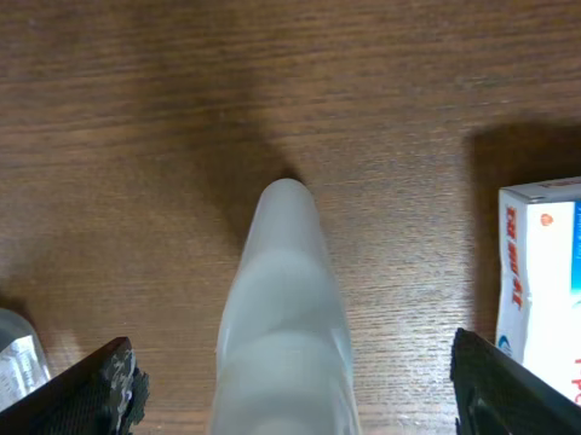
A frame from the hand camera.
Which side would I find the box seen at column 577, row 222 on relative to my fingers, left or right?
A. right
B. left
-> A. right
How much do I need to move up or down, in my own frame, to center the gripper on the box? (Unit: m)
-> Up: 0.011 meters.
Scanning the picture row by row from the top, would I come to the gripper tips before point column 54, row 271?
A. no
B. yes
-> A. no
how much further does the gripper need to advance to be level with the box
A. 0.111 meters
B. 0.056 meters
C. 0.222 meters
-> B. 0.056 meters
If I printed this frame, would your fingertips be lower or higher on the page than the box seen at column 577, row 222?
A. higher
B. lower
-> B. lower
